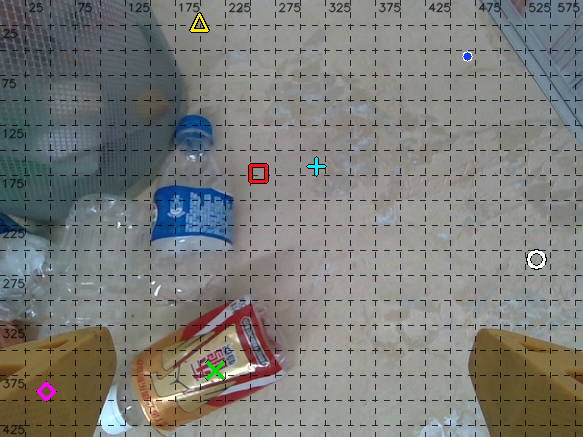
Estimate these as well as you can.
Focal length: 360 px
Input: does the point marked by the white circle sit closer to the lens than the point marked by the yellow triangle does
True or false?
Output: true
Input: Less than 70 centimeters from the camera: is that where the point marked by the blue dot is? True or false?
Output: true
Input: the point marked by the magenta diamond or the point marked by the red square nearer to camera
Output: the point marked by the magenta diamond
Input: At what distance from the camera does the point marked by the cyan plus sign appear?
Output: 31.4 centimeters
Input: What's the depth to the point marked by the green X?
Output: 21.9 centimeters
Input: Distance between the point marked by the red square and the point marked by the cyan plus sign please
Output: 5.2 centimeters
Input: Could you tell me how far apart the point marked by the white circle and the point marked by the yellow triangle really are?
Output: 38.0 centimeters
